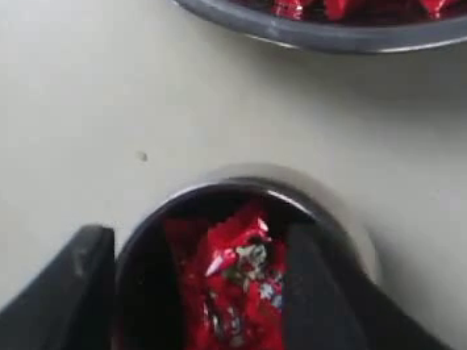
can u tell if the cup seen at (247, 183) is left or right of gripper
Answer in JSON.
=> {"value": "right"}
